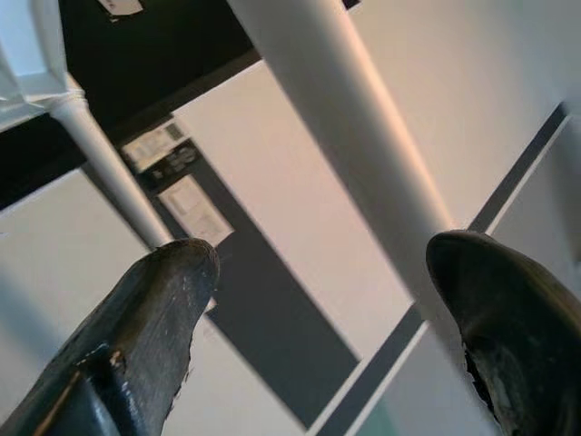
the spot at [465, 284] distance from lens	8.3 cm
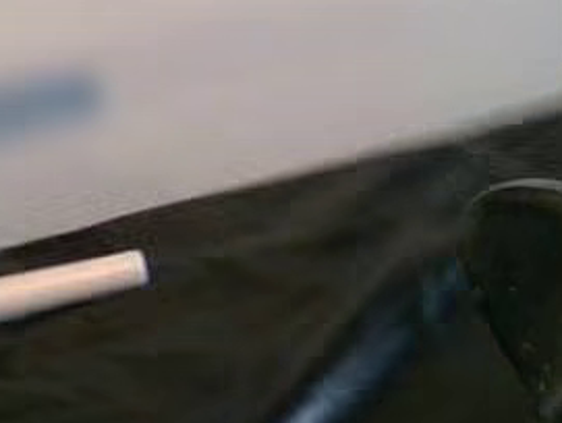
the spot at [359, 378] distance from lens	43.6 cm
